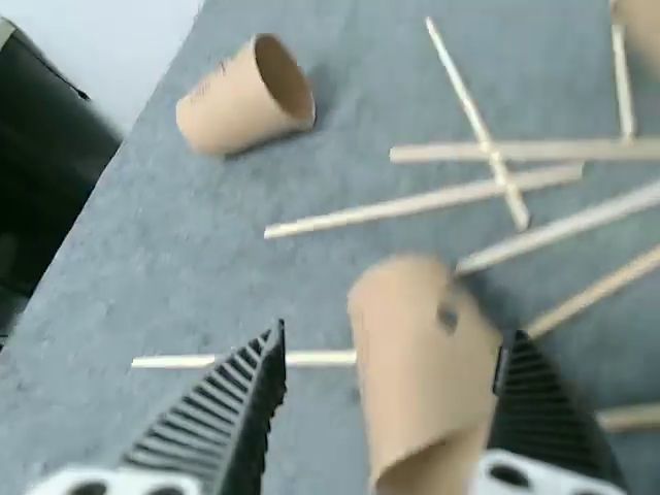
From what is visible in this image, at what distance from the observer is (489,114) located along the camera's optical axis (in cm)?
28.8

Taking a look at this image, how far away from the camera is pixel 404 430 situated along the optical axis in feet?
0.515

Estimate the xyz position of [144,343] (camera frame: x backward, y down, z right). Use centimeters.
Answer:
(-32.8, 6.6, -12.9)

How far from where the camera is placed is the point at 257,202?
329 millimetres

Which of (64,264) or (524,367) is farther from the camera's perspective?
(64,264)

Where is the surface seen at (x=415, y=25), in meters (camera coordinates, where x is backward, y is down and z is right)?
(-0.345, -0.166, 0.064)

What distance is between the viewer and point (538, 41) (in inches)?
11.78

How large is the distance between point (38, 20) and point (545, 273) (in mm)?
949

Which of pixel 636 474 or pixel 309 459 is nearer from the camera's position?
pixel 636 474

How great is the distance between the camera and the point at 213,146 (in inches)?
14.61

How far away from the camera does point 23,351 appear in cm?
38.3

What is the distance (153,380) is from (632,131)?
32.2 centimetres

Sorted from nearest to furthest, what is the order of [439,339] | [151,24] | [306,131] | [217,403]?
[217,403] < [439,339] < [306,131] < [151,24]

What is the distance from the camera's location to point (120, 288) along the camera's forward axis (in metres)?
0.363

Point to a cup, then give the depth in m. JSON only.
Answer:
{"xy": [418, 392], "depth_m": 0.163}

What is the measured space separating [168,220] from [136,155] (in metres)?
0.092

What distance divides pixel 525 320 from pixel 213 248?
20.6 cm

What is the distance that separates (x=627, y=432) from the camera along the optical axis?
192 millimetres

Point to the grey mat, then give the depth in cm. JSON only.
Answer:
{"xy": [125, 259], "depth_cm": 37.2}

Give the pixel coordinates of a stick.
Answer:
(207,359)
